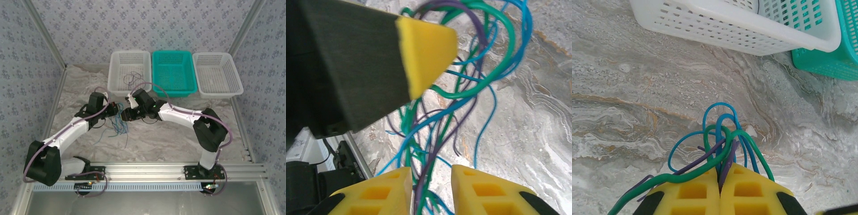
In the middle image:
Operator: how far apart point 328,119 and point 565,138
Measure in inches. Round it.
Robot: 7in
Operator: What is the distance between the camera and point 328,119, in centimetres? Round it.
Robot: 8cm
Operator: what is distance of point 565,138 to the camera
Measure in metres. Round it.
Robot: 0.15m
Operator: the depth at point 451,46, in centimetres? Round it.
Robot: 9cm
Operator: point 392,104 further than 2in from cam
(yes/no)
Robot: yes
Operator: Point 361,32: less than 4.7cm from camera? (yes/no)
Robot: no
